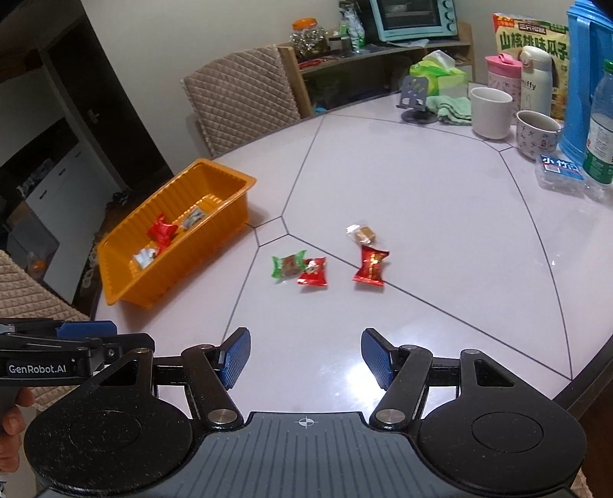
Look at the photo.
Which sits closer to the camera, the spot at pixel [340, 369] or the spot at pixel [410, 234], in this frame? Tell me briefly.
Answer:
The spot at pixel [340, 369], it seems.
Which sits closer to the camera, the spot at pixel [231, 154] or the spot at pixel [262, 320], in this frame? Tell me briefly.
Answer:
The spot at pixel [262, 320], it seems.
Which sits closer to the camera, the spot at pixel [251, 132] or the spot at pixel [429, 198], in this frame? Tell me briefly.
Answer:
The spot at pixel [429, 198], it seems.
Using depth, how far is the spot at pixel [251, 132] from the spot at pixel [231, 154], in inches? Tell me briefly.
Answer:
Close to 24.4 inches.
